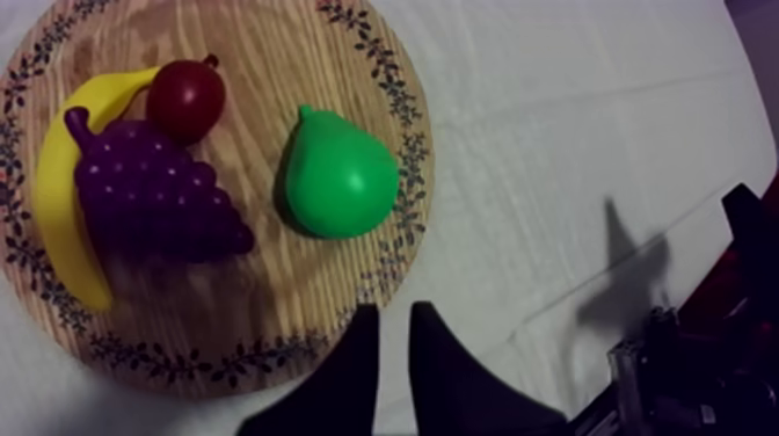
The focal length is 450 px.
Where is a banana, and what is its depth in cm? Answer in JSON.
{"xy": [53, 197], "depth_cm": 20.4}
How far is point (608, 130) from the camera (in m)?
0.445
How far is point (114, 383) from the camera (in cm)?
24.4
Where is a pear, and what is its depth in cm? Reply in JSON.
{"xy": [340, 175], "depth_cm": 24.9}
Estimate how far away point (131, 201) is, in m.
0.210
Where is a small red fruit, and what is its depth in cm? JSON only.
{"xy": [186, 97], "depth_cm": 23.0}
